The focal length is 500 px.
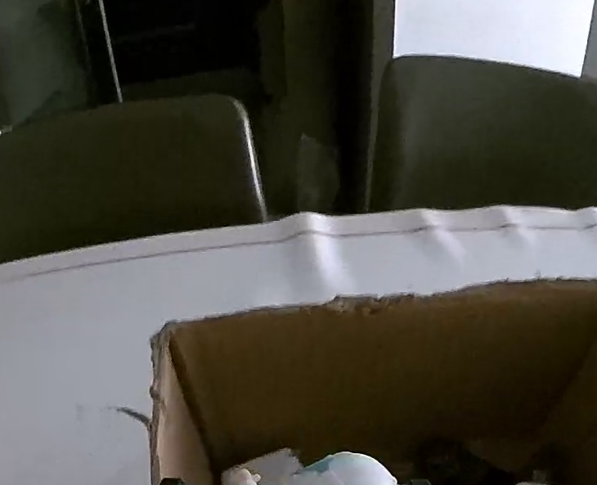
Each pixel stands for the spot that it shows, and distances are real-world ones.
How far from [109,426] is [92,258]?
0.214m

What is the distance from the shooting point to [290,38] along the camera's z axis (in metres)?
1.414

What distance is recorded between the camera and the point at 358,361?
224 millimetres

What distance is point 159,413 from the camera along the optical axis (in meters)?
0.165

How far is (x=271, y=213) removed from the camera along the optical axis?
176.7 centimetres

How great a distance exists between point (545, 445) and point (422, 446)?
0.283ft

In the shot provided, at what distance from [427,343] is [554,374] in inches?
3.86

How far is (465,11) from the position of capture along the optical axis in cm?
117.2

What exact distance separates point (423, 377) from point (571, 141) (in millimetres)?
601

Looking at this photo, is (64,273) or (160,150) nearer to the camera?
(64,273)

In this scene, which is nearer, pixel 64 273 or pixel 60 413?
pixel 60 413

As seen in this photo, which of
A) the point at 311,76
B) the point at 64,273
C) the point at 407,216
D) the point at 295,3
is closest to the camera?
the point at 64,273

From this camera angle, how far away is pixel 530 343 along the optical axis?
23.3 cm

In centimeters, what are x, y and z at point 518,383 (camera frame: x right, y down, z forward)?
(12.4, 7.4, 25.5)

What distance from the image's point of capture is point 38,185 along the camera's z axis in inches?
20.69

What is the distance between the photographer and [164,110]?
0.524 m

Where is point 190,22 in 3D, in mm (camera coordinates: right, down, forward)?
(-299, -648, 1334)

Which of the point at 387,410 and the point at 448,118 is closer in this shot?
the point at 387,410

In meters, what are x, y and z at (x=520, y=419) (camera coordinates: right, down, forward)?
(0.142, 0.106, 0.281)

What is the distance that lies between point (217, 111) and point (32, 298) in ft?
0.883

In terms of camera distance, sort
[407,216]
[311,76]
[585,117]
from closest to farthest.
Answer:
[407,216]
[585,117]
[311,76]

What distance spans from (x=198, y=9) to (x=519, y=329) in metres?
1.359

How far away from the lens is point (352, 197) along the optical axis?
1676 millimetres
